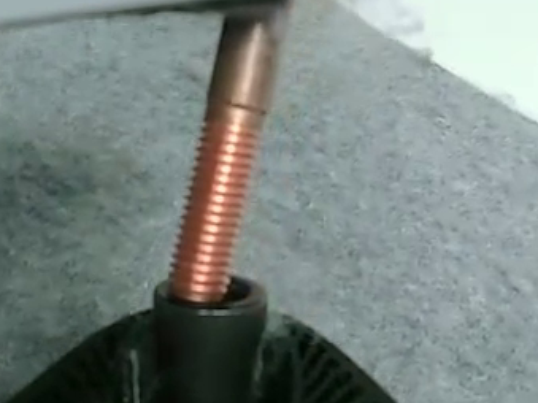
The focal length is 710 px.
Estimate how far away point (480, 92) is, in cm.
47.8
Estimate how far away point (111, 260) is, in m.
0.276
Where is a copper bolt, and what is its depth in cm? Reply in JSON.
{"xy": [240, 91], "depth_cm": 11.0}
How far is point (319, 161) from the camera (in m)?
0.367
